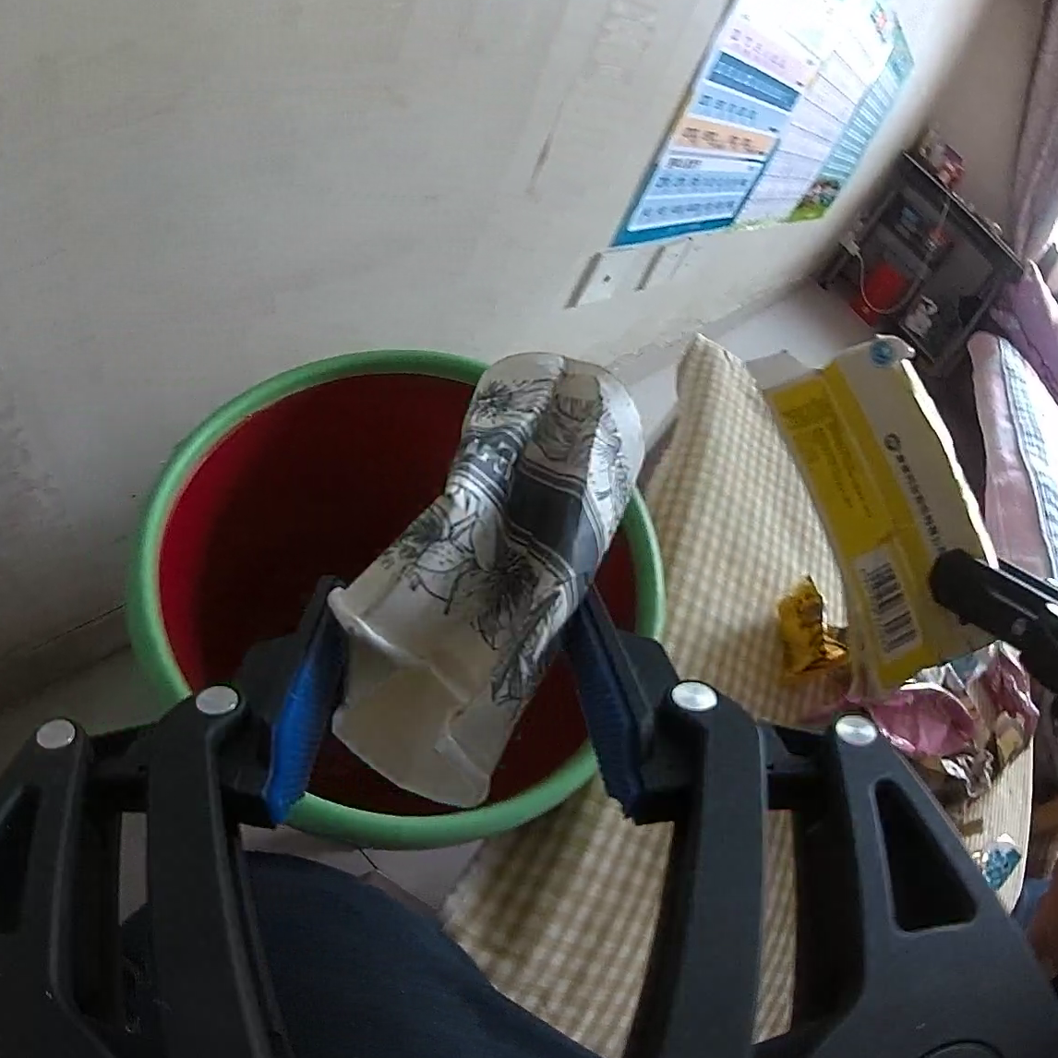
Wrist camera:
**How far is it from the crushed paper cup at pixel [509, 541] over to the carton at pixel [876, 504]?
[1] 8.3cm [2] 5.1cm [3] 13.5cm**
3

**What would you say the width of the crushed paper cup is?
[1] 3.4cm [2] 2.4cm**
1

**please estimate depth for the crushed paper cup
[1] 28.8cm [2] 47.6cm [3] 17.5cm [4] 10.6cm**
4

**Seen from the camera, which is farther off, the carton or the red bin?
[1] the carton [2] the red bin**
2

